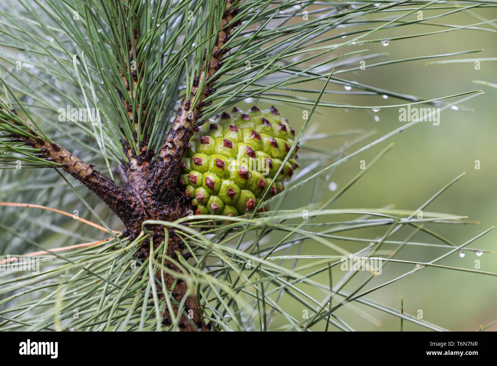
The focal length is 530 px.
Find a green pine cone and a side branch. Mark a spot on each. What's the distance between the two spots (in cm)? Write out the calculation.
Green pine cone: pixel (237, 160), depth ≈ 32.3 cm
Side branch: pixel (84, 175), depth ≈ 31.7 cm
Gap in the image plane ≈ 9.3 cm
Depth gap = 32.3 − 31.7 = 0.6 cm
Total distance = √(gap in the image plane² + depth gap²) = √(9.3² + 0.6²) = 9.3 cm
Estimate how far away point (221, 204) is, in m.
0.325
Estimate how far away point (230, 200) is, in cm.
32.4
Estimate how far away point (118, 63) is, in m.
0.340
